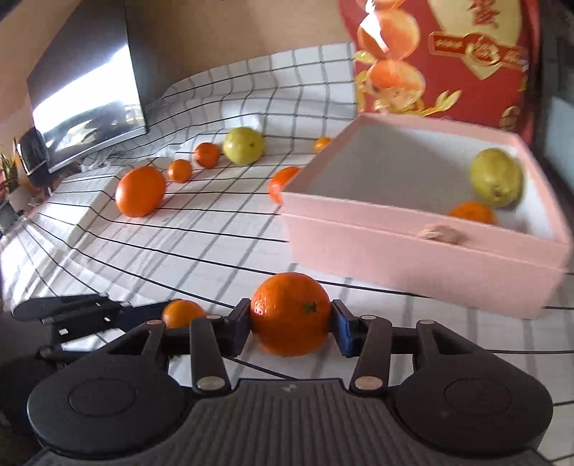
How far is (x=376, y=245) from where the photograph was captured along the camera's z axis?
0.163 metres

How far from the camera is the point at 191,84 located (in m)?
0.475

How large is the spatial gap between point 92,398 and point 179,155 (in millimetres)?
503

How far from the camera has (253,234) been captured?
0.868 feet

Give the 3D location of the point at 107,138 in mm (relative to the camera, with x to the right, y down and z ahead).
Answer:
(-428, -239, 482)

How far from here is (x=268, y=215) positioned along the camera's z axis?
0.285 meters

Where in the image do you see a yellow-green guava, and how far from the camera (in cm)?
(496, 178), 18.9 cm

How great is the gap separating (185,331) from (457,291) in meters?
0.161

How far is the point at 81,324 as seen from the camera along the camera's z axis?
0.136 m

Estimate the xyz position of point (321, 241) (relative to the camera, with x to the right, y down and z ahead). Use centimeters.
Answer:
(2.2, 0.1, 18.6)

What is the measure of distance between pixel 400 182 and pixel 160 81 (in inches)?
22.66

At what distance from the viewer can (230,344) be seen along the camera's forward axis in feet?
0.310

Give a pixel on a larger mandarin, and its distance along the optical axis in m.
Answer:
[290,312], 0.117 m

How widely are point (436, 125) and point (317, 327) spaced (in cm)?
26.8

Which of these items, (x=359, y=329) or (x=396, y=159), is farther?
(x=396, y=159)

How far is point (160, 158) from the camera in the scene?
1.576ft

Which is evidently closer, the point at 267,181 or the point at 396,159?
the point at 396,159

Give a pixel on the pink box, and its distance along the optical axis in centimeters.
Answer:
(423, 265), 15.2 centimeters

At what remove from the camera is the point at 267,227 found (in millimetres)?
270

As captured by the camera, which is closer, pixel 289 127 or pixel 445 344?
pixel 445 344

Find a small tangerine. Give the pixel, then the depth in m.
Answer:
[472, 212], 0.166 m
